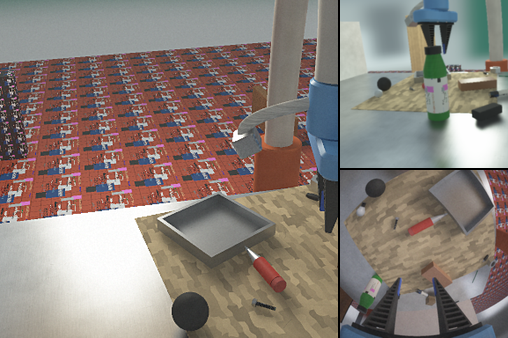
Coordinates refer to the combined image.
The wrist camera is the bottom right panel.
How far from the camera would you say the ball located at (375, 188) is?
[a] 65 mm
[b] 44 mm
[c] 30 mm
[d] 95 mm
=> d
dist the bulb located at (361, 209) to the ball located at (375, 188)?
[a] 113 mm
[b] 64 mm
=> b
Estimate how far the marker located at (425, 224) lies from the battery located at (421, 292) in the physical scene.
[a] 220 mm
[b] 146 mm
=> a
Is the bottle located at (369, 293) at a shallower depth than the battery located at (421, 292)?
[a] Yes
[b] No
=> a
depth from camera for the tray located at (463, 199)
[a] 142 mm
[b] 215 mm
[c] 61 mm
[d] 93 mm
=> a
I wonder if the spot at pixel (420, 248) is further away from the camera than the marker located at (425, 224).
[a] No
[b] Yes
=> b
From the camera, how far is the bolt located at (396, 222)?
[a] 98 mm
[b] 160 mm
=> b
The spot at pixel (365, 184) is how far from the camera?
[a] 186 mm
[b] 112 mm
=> b
